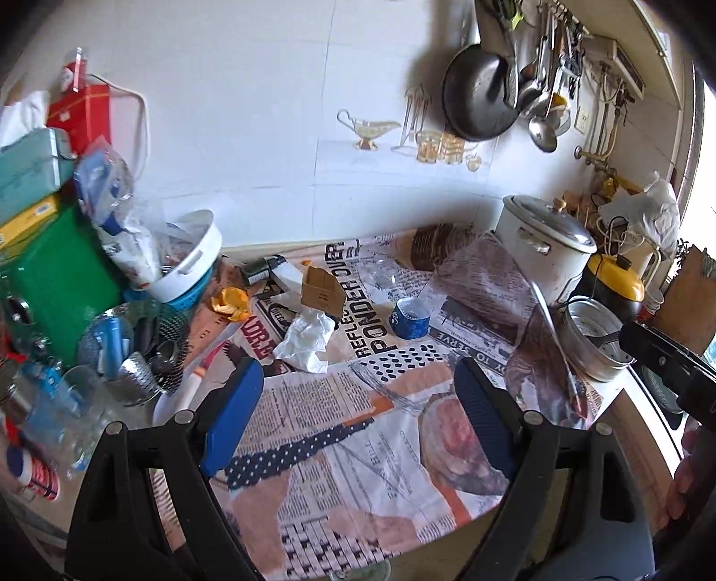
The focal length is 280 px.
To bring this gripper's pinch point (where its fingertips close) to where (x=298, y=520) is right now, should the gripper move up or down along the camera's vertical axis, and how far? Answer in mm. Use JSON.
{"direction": "down", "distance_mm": 204}

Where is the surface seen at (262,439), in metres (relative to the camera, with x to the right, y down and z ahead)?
(-0.111, 0.176, 0.270)

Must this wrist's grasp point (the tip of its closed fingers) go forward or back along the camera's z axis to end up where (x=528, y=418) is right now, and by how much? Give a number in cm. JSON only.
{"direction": "back", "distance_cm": 6.3}

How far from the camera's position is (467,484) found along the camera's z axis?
0.807 feet

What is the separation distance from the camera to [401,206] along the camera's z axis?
561 mm

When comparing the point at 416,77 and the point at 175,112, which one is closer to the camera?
the point at 175,112

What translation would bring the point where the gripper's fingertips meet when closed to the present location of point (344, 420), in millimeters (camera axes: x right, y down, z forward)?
(-16, 126, 178)

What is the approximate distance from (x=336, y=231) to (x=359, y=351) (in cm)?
26.3

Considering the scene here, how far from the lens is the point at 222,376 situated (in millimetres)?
326

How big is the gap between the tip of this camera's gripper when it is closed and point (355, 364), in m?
0.259

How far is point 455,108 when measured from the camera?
0.402 m

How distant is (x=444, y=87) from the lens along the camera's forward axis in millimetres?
376

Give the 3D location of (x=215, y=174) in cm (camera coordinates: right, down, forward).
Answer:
(-24.2, -19.3, 39.4)

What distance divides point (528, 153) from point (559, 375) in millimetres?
553

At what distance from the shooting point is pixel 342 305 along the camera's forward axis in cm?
40.2

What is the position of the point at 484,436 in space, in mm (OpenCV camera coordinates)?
(44, 52, 79)

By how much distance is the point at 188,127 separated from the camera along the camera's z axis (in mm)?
324

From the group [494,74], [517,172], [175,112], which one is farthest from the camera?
[517,172]

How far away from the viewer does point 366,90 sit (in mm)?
385

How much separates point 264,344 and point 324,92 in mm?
416

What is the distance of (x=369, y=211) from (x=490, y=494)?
0.531m

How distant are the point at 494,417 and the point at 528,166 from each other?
0.760 metres

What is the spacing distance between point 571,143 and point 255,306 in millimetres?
965

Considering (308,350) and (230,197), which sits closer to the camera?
(308,350)

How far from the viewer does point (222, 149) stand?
37.2cm

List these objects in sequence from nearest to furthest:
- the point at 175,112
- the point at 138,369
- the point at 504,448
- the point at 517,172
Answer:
the point at 504,448 → the point at 138,369 → the point at 175,112 → the point at 517,172

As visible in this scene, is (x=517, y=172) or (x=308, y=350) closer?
(x=308, y=350)
